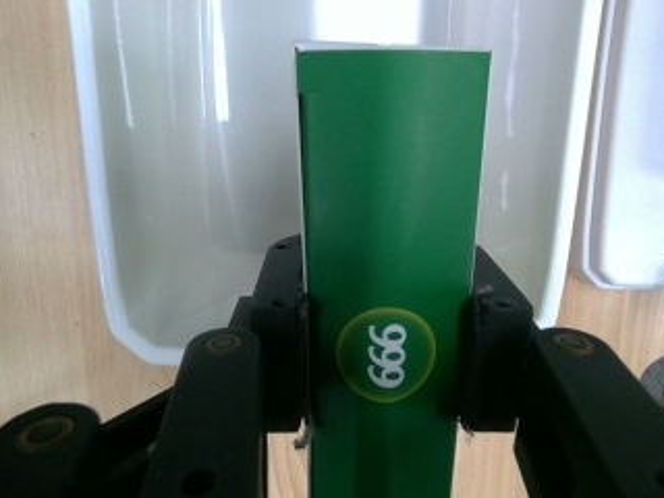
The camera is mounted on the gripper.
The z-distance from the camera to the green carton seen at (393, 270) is 3.0 inches.
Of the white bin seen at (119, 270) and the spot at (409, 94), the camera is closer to the spot at (409, 94).
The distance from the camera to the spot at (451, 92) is 2.7 inches.
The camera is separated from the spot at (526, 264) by 7.6 inches.
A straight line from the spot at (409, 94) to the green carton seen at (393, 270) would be 1.1 inches long.
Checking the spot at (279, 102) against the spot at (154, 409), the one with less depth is the spot at (154, 409).
